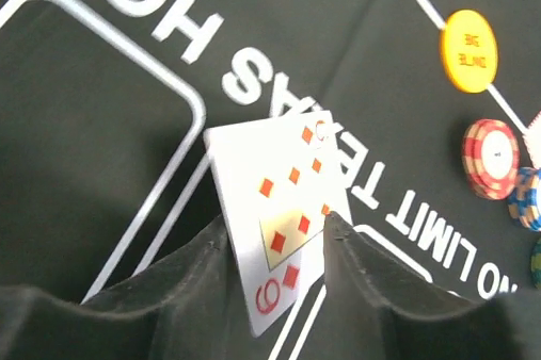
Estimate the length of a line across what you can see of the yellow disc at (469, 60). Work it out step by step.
Physical size ≈ 5.0 cm
Edges: (469, 10), (469, 92)
Size in the image = 92 − 10 = 82 px
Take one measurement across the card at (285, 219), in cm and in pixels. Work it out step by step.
Physical size ≈ 6.5 cm
Edges: (266, 119), (301, 296)
Size in the image = √((301 − 266)² + (296 − 119)²) = 180 px
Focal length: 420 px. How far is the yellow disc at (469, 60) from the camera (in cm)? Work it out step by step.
Distance = focal length × physical size / size in the image = 420 × 5.0 / 82 = 25.6 cm
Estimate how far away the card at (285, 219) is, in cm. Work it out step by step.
Distance = focal length × physical size / size in the image = 420 × 6.5 / 180 = 15.2 cm
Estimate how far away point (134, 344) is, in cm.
5.0
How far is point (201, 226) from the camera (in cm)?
15.9
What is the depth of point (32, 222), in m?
0.129
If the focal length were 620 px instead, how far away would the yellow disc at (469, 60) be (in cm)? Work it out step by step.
Distance = focal length × physical size / size in the image = 620 × 5.0 / 82 = 37.8 cm
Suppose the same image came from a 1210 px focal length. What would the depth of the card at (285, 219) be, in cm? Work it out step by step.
Distance = focal length × physical size / size in the image = 1210 × 6.5 / 180 = 43.7 cm
